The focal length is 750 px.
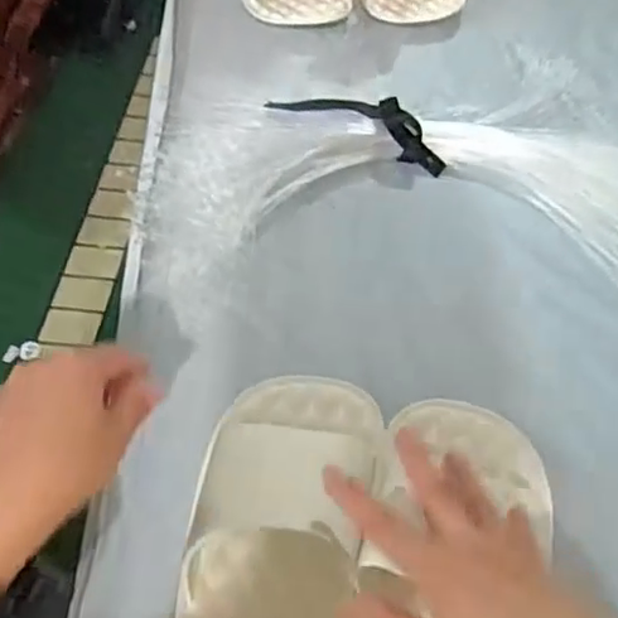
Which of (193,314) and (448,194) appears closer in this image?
(193,314)

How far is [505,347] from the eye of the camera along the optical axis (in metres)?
0.563

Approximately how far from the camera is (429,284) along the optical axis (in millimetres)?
582

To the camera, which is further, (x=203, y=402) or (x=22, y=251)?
(x=22, y=251)

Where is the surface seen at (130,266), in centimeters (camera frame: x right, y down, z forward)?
(-13.4, -3.2, 57.5)

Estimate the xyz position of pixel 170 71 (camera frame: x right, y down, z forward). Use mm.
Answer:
(-130, -225, 723)

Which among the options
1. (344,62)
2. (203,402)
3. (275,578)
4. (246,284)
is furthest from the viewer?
(344,62)

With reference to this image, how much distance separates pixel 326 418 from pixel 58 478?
0.648 feet

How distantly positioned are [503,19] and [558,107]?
0.162m

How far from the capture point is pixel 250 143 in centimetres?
62.9

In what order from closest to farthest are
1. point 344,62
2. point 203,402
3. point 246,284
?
1. point 203,402
2. point 246,284
3. point 344,62

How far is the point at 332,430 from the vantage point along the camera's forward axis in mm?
482

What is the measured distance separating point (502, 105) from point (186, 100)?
0.295 meters

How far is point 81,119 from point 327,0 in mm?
283

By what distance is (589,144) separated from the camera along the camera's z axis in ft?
2.281

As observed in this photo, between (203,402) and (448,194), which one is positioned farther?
(448,194)

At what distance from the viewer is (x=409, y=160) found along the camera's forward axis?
0.657 m

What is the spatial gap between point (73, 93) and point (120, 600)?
44.5 cm

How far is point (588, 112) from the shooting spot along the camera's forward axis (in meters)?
0.727

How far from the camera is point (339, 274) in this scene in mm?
579

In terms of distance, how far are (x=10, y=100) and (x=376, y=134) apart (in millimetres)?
304

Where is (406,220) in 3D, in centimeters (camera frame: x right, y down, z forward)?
(8.2, -7.4, 62.7)

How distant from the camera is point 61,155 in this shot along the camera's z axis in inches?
25.00
